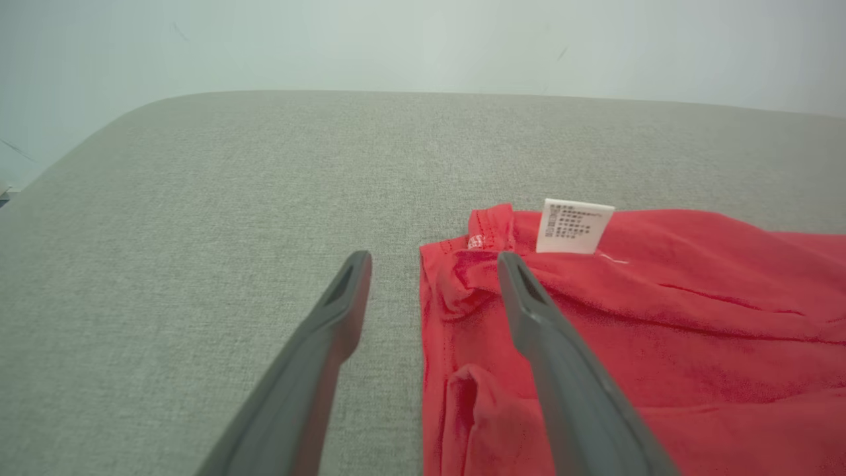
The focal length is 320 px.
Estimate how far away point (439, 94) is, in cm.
34.2
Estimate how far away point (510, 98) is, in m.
0.344
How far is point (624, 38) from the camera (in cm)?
47.7
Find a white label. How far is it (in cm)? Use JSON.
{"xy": [573, 227], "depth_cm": 14.0}
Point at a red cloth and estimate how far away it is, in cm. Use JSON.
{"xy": [661, 343], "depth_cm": 14.6}
